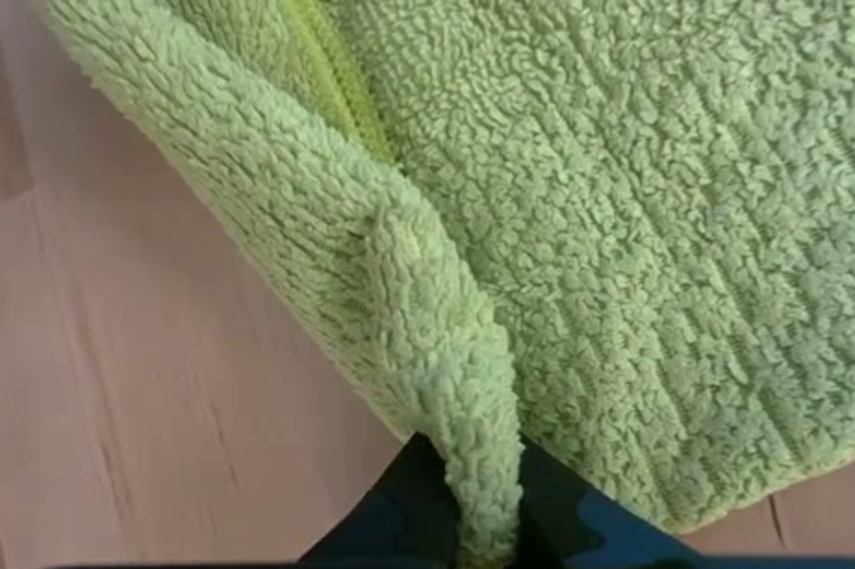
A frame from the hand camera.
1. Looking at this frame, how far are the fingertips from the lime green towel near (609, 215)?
Distance is 1.9 in.
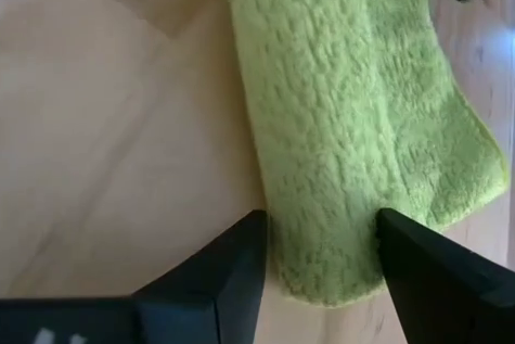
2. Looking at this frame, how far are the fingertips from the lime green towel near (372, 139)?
Distance is 1.2 in.
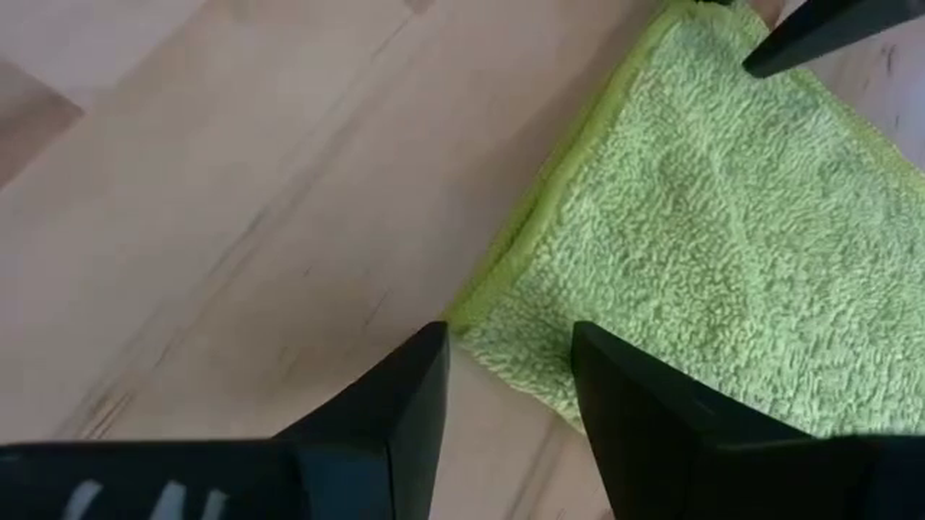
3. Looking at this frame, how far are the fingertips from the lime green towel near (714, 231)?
Distance is 3.0 in.
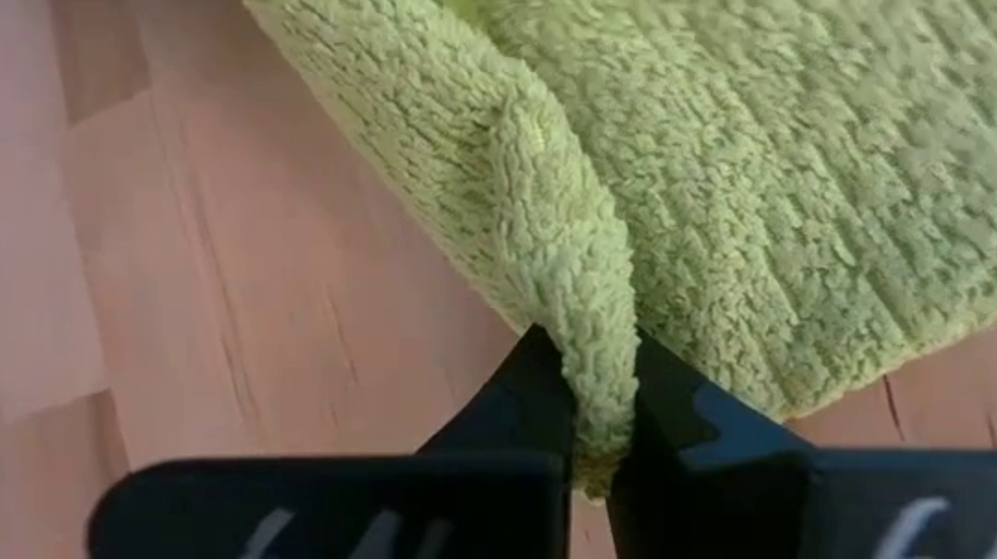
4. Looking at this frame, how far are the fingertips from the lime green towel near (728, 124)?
Distance is 1.9 in.
